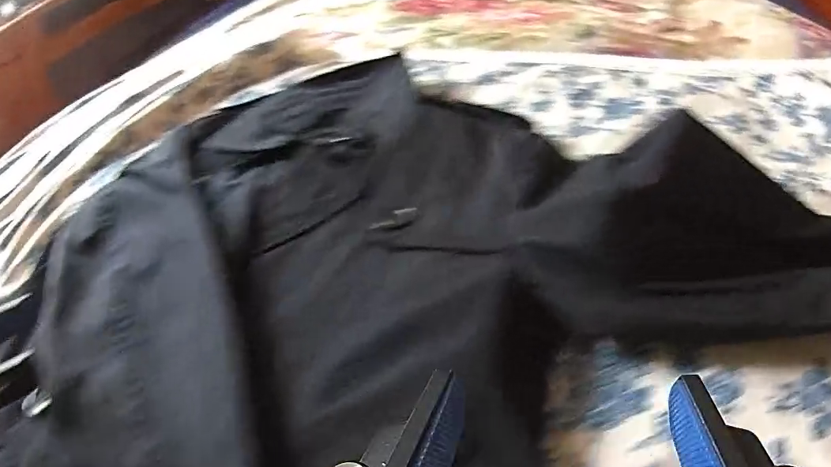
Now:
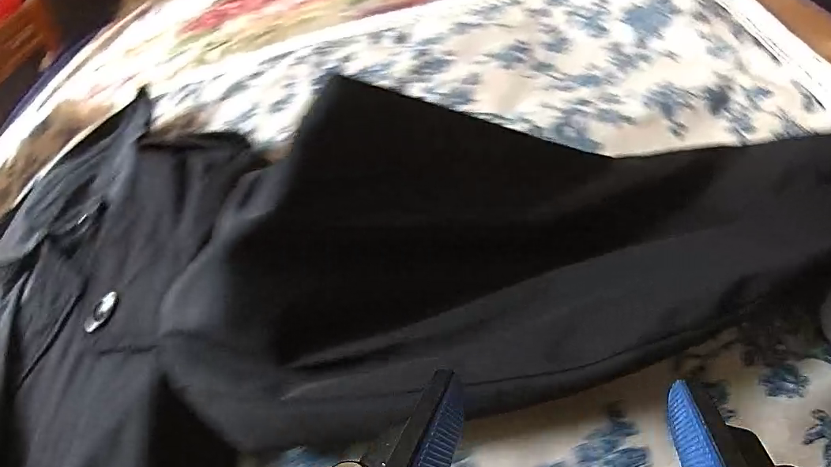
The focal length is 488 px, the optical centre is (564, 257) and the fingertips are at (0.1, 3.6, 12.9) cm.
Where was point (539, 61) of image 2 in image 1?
[757, 134]
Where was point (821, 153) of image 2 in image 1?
out of view
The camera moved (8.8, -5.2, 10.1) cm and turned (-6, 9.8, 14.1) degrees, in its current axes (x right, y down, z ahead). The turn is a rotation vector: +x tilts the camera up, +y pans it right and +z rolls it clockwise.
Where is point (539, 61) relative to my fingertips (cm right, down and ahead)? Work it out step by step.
Same point in image 1: (757, 134)
Lens distortion: too large to triangulate
Depth ≈ 33.1 cm
Right of the camera ≈ -1.8 cm
Down from the camera ≈ -14.1 cm
Offset = (right, down, depth) − fingertips = (-1.8, -14.1, 33.1) − (0.1, 3.6, 12.9) = (-1.9, -17.7, 20.2) cm
Between the fingers? no
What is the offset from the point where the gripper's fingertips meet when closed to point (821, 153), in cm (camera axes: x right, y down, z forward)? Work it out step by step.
Same point in image 1: out of view, so can't triangulate
Depth ≈ 19.5 cm
Right of the camera ≈ 11.6 cm
Down from the camera ≈ -4.7 cm
Offset = (right, down, depth) − fingertips = (11.6, -4.7, 19.5) − (0.1, 3.6, 12.9) = (11.5, -8.3, 6.6) cm
Between the fingers? no
